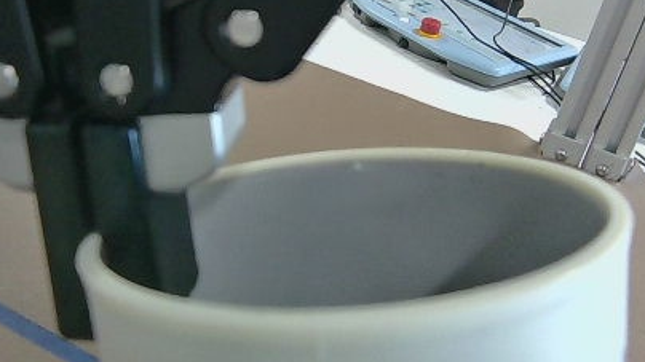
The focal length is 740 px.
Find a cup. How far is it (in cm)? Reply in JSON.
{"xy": [396, 340], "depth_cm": 7.8}
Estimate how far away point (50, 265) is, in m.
0.12
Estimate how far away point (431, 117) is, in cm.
63.8
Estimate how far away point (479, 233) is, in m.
0.14
